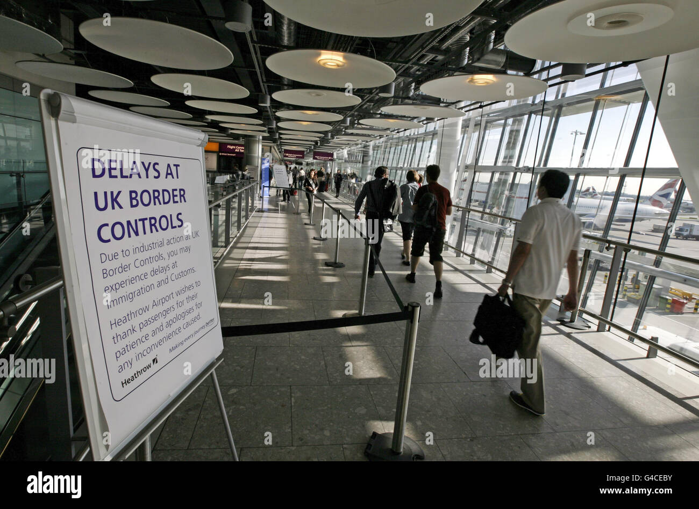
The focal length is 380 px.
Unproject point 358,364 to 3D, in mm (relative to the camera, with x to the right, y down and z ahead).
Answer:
(98, 1148, 3969)

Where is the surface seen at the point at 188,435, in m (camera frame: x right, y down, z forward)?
(-1.16, 1.31, 2.76)

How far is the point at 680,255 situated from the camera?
3994 millimetres

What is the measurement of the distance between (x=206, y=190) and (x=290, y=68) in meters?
4.12

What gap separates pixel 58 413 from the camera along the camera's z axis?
6.03ft

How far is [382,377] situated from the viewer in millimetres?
3770

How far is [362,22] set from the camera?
3734 millimetres

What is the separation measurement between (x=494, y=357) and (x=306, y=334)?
2.18 m

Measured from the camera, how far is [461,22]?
23.2 feet

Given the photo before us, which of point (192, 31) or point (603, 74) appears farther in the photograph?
point (603, 74)

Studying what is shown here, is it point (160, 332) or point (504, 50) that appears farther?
point (504, 50)

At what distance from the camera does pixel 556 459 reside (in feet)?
9.29

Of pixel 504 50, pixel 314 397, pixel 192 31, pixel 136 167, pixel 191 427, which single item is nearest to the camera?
pixel 136 167

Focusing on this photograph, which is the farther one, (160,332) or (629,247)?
(629,247)

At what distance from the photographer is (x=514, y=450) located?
288 centimetres

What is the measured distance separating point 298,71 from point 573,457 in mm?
5533

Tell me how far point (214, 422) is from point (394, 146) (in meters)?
31.3

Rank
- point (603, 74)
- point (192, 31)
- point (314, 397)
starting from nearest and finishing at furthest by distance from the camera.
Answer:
point (314, 397) → point (192, 31) → point (603, 74)

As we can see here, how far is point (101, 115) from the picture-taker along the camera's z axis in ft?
4.31

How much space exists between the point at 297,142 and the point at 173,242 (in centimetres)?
3387

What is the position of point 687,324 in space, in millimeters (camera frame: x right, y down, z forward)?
(8558, 1774, 9656)

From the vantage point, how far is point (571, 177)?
11492 millimetres

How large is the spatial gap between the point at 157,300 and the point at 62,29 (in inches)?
535
